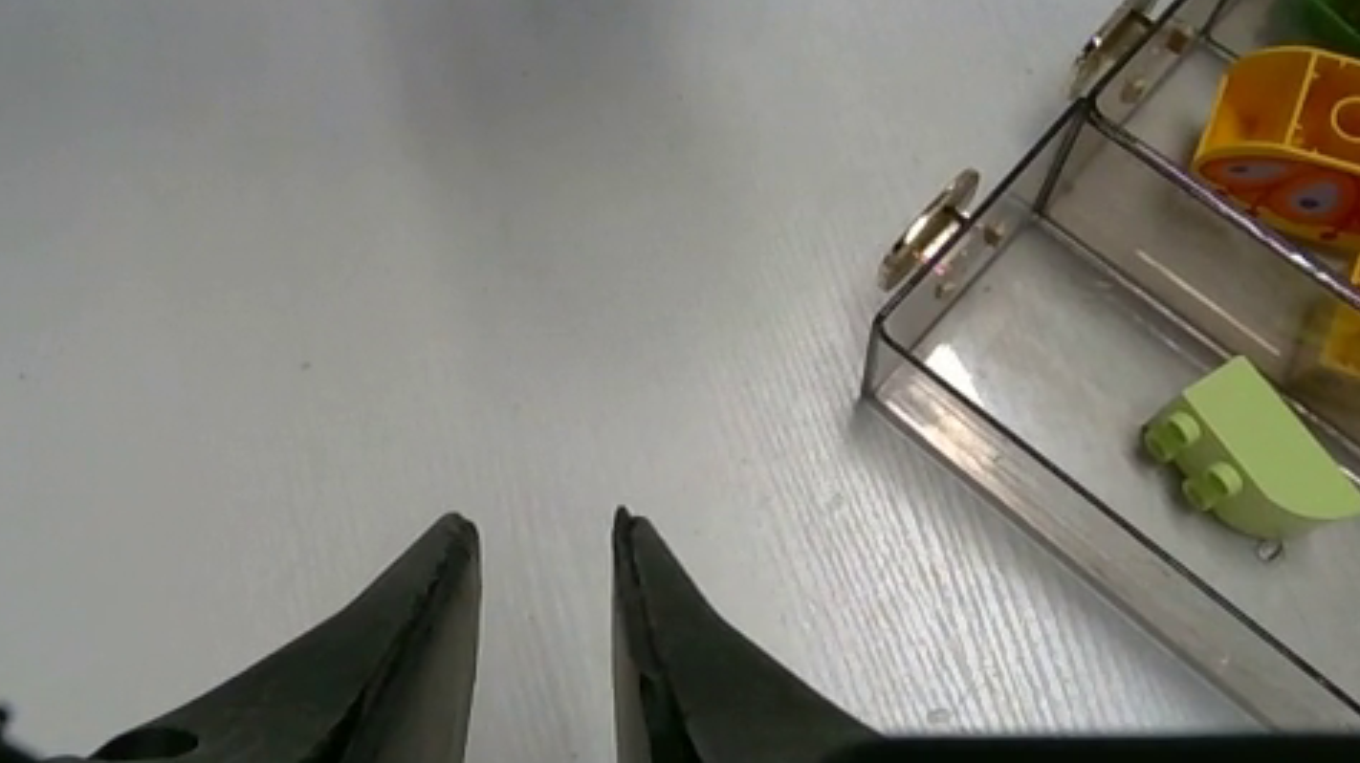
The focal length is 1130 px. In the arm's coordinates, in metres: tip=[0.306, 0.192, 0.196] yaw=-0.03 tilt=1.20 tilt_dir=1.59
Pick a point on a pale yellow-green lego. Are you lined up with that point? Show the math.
Pale yellow-green lego: at (1252, 460)
Spot straight below the gripper: (654, 671)
Offset right in the picture ≈ 0.154 m
Offset up in the picture ≈ 0.047 m
Picture right, in the arm's axes = (cos(yaw), sin(yaw)) = (cos(-0.03), sin(-0.03)) = (1.000, -0.030)
Picture up, in the arm's axes = (-sin(yaw), cos(yaw)) = (0.030, 1.000)
Move = offset right × picture right + offset up × picture up = 0.154 × (1.000, -0.030) + 0.047 × (0.030, 1.000) = (0.155, 0.042) m
New position = tip + move = (0.306, 0.192) + (0.155, 0.042) = (0.461, 0.234) m
Distance to move = √(0.155² + 0.042²) = 0.161 m
Lined up (within 0.02 m)? 0.161 ≥ 0.02, so no
